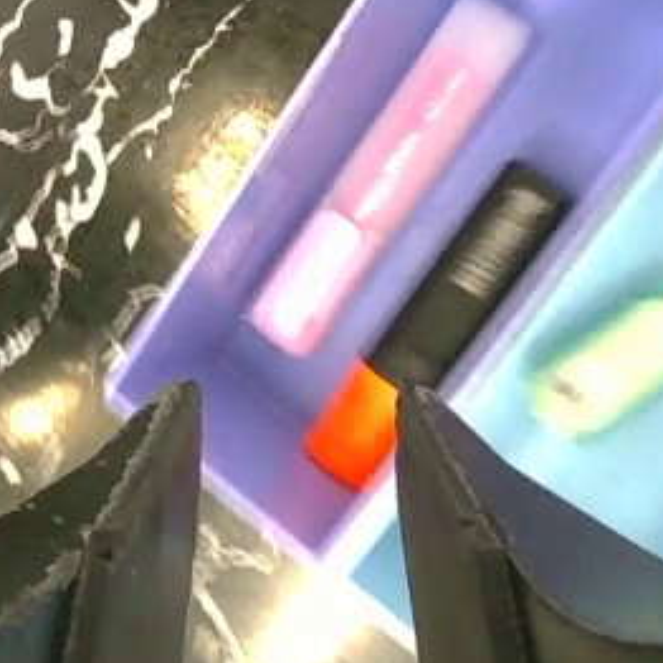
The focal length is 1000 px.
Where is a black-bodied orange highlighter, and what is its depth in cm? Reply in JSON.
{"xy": [441, 317], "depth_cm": 28.5}
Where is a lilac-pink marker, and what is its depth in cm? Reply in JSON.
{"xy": [388, 178], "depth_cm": 28.9}
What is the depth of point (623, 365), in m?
0.277
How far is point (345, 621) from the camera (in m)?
0.321
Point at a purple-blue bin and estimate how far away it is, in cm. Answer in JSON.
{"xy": [244, 335], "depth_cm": 31.0}
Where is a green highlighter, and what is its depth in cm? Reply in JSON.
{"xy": [661, 332], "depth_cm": 27.5}
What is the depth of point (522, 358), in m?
0.297
